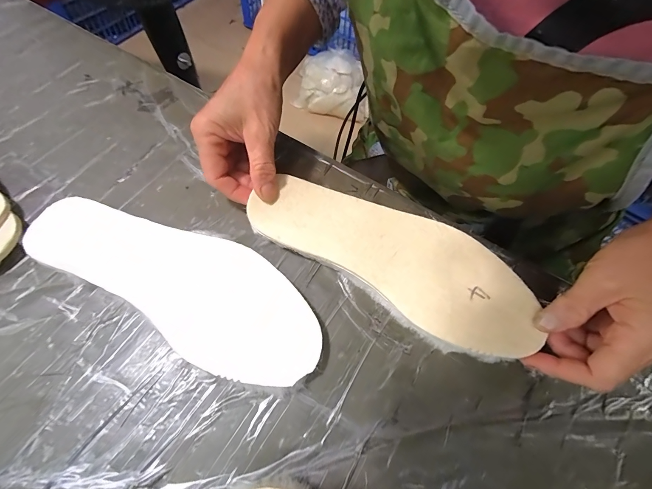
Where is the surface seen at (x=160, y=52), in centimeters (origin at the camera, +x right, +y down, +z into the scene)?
(-31.0, -35.8, 56.9)

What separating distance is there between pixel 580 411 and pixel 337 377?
181 millimetres

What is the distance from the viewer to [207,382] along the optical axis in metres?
0.225

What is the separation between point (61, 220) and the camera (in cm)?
25.2

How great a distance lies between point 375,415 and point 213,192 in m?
0.240

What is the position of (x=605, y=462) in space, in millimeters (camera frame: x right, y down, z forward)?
(198, 154, 216)

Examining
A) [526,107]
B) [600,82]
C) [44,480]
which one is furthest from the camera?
[44,480]

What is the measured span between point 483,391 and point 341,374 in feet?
0.358

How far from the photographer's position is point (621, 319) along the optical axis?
0.193 m

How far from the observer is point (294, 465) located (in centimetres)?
20.6

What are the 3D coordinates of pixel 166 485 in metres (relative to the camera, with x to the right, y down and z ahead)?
(-0.103, 0.156, 0.197)

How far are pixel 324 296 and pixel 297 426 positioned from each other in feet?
0.319

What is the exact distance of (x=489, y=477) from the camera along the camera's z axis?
209mm

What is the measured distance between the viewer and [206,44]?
1635 millimetres

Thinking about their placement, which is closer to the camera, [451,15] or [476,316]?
[451,15]

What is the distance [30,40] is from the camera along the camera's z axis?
1.231 ft

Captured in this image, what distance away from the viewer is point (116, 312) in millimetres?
242

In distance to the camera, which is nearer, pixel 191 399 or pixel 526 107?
pixel 526 107

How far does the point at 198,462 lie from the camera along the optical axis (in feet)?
0.672

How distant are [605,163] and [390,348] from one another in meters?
0.181

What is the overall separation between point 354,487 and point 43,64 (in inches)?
21.14

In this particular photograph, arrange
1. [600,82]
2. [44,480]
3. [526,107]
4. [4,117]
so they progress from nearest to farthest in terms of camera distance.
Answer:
[600,82], [526,107], [44,480], [4,117]

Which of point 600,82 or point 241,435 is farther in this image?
point 241,435
